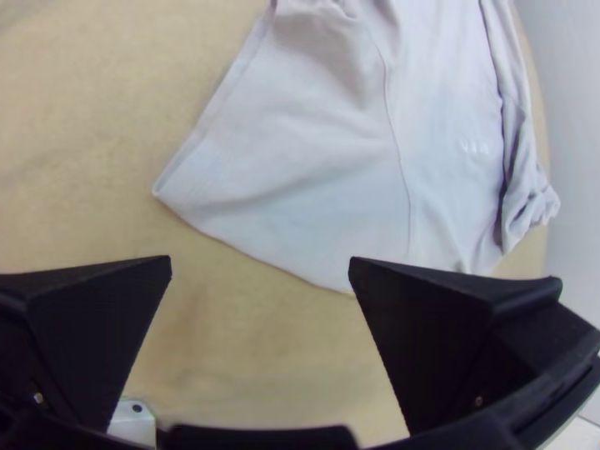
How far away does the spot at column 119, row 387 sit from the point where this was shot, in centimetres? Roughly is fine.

6cm, roughly.

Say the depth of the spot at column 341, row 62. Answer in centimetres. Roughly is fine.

Close to 16cm.

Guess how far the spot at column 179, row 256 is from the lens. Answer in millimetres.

Looks like 157mm.

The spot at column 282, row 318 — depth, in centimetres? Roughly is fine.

Depth: 19cm.

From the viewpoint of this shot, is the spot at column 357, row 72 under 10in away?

Yes.

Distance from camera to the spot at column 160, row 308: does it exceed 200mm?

No.

